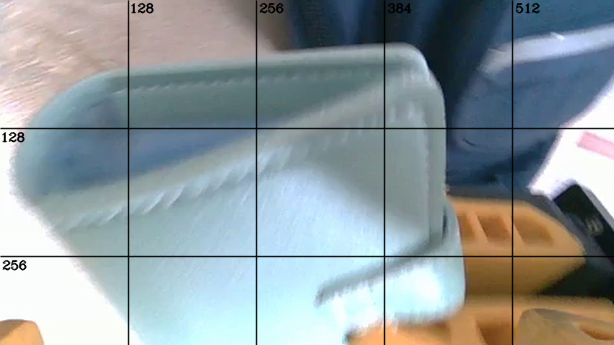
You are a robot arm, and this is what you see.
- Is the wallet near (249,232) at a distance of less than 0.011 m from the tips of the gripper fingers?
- no
